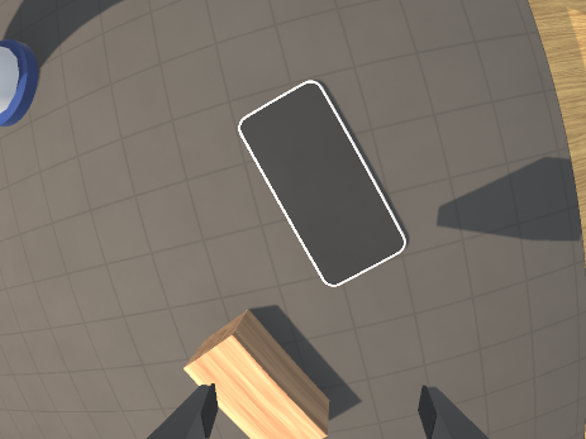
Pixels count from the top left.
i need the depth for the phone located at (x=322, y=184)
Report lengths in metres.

Its depth is about 0.304 metres.

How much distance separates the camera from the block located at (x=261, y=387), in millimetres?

Roughly 286 millimetres from the viewpoint.

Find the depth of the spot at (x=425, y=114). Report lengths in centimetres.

It's 29.5 centimetres away.

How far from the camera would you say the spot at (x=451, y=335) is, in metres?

Around 0.318 metres.

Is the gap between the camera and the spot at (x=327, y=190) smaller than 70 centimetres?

Yes

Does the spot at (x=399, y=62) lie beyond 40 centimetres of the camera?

No

